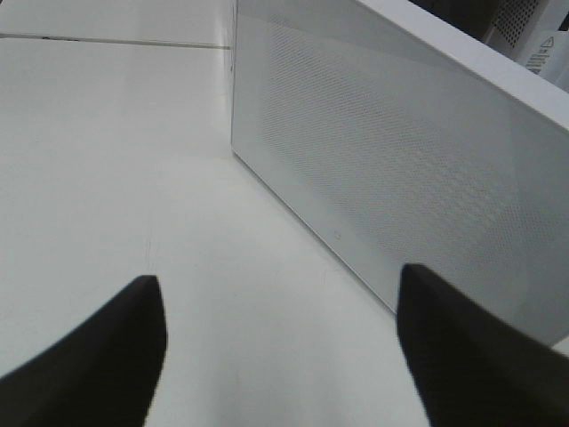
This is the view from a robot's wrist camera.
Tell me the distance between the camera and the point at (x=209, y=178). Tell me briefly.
About 50.7 cm from the camera.
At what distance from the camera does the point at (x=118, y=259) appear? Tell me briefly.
42.8 cm or so.
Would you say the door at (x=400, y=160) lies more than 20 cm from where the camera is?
Yes.
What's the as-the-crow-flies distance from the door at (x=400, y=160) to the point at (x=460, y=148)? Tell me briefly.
It comes to 5.1 cm.
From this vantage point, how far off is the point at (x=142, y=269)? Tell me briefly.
About 42.4 cm.
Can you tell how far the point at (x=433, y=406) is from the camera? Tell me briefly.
About 10.1 cm.
